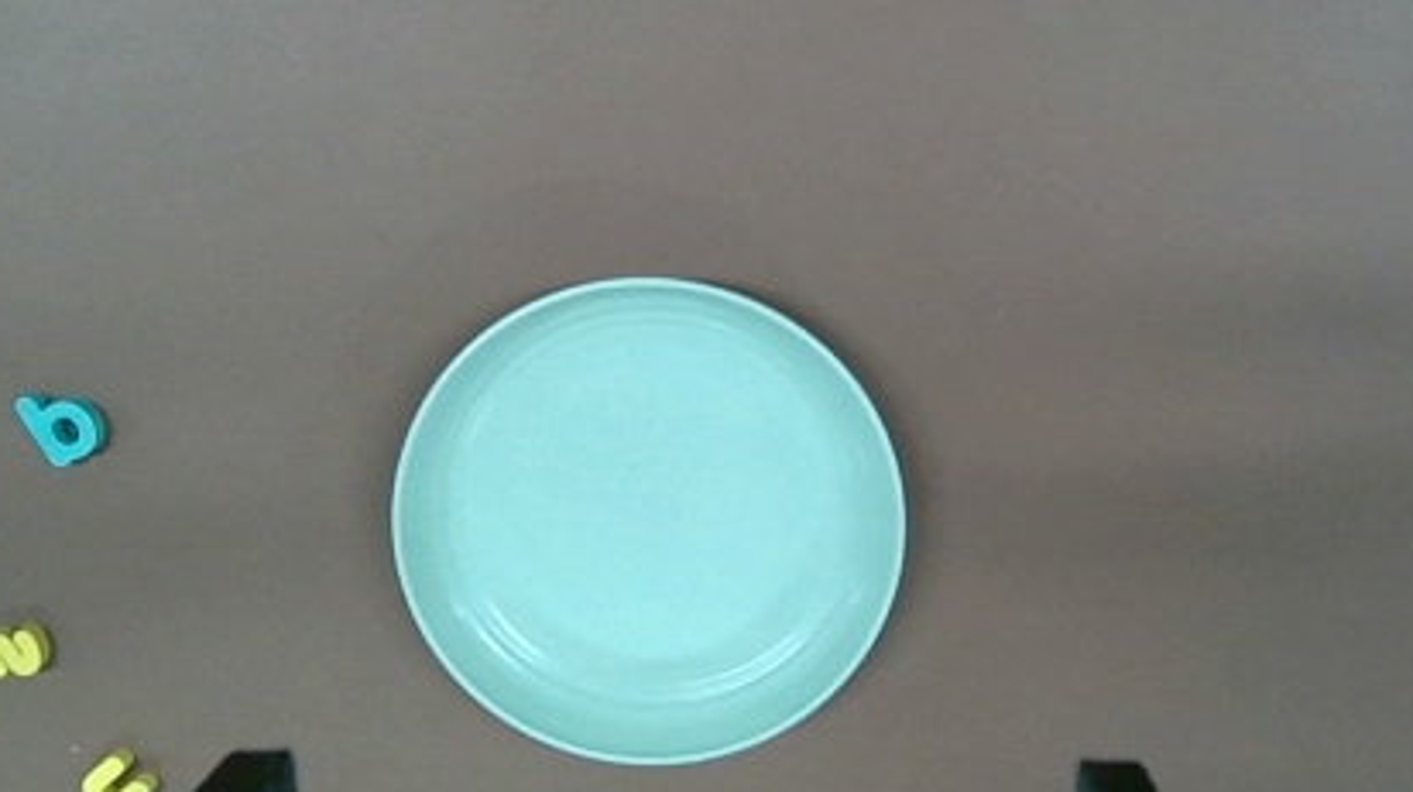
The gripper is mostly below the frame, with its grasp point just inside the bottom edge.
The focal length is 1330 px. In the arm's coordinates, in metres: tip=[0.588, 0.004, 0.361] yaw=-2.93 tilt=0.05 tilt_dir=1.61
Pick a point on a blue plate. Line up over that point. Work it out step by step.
Blue plate: pixel (646, 509)
Where the gripper would land: (756, 320)
Offset right in the picture ≈ -0.046 m
Offset up in the picture ≈ -0.080 m
Picture right, in the arm's axes = (cos(yaw), sin(yaw)) = (cos(-2.93), sin(-2.93)) = (-0.978, -0.210)
Picture up, in the arm's axes = (-sin(yaw), cos(yaw)) = (0.210, -0.978)
Move = offset right · picture right + offset up · picture up = -0.046 · (-0.978, -0.210) + (-0.080) · (0.210, -0.978) = (0.028, 0.088) m
Target = tip + move = (0.588, 0.004) + (0.028, 0.088) = (0.616, 0.092) m
Length of the move = √(0.028² + 0.088²) = 0.092 m
Already lined up (within 0.02 m)? 0.092 ≥ 0.02, so no
